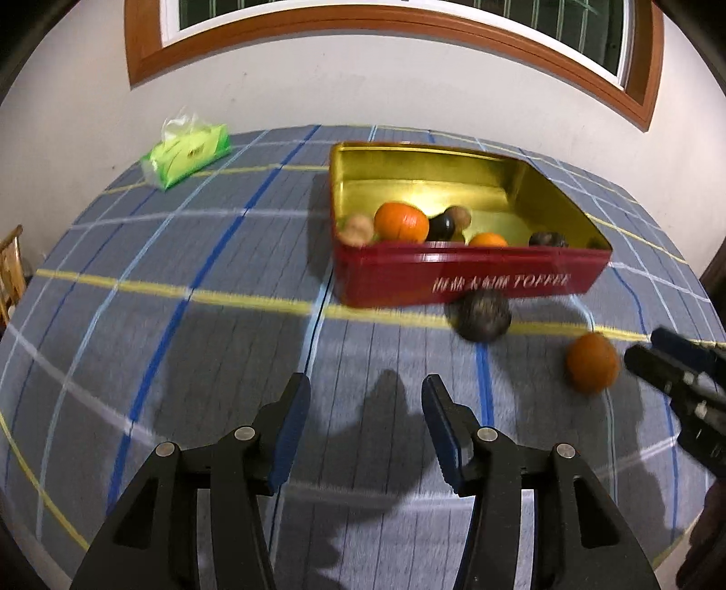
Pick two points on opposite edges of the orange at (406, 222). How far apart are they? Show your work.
Actual size ≈ 4.1 cm
Edge pixels: (374, 219), (428, 224)
Size in pixels = sqrt((428 - 374)^2 + (224 - 219)^2) = 54 px
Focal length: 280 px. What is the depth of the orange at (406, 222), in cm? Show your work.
Distance from the camera = focal length * actual size / size in pixels = 280 * 4.1 / 54 = 21.3 cm
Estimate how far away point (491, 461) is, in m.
0.063
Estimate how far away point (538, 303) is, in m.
0.189
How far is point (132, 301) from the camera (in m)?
0.177
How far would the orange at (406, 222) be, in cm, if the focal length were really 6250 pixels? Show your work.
Distance from the camera = focal length * actual size / size in pixels = 6250 * 4.1 / 54 = 474.5 cm
